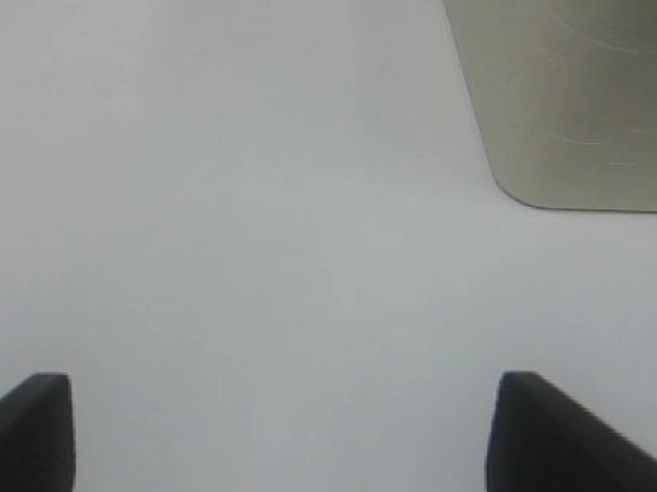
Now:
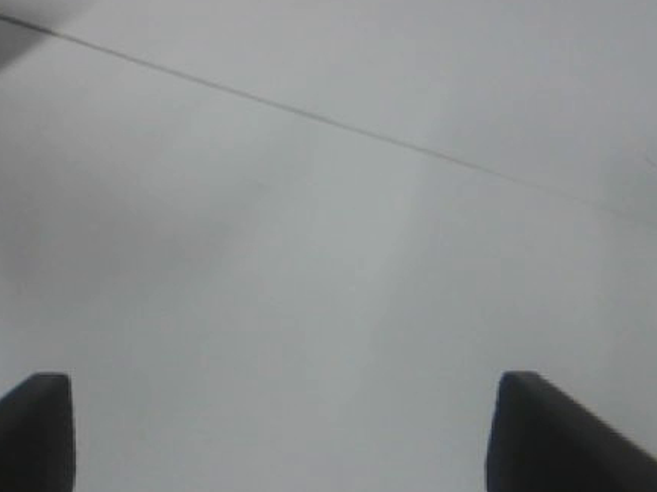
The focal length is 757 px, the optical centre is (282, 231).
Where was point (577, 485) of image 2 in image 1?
on the gripper
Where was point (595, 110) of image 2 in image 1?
out of view
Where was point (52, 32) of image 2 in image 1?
out of view
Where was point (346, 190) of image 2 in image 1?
out of view
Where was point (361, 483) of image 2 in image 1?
[141, 206]
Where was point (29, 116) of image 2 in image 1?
out of view
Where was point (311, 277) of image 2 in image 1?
[55, 46]
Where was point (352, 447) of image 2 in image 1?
[127, 180]
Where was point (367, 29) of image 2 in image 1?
out of view
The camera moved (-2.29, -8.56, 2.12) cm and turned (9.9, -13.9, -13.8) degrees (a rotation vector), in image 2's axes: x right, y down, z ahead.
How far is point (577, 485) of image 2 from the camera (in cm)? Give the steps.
Match in image 1: it moves with the camera, so can't triangulate
Depth by eye ≈ 9.2 cm
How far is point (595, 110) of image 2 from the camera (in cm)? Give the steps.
Match in image 1: out of view, so can't triangulate
Depth by eye ≈ 73.5 cm
